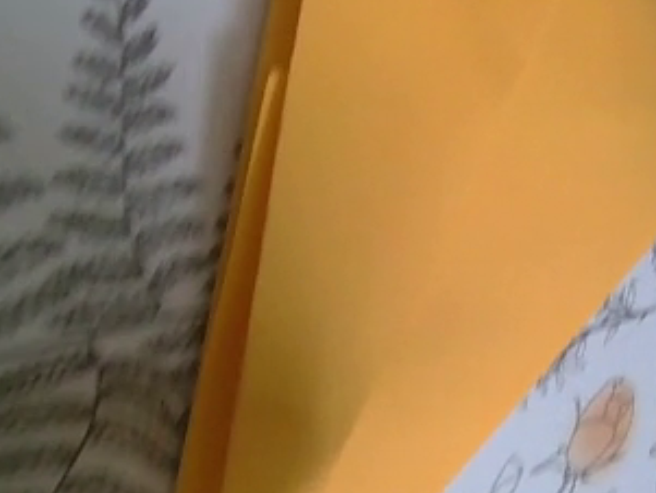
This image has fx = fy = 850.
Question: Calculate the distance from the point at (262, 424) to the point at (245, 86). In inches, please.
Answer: 1.6in

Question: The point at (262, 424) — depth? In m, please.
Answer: 0.106m

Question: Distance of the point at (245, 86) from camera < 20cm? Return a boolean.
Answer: true

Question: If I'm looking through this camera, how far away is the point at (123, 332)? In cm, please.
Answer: 9.5cm

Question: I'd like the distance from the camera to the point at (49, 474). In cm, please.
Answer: 9.4cm

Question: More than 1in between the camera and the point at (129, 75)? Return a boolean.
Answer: true

